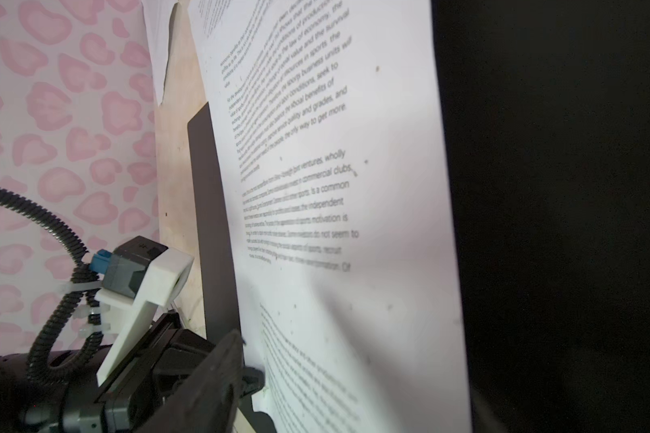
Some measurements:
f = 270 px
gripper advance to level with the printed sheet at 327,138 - 4 centimetres.
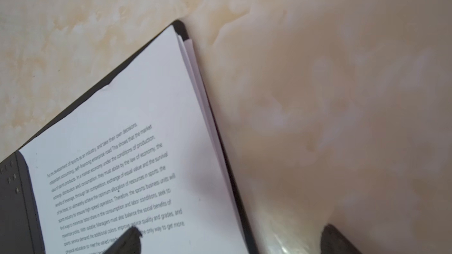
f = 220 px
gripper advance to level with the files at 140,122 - 7 centimetres.
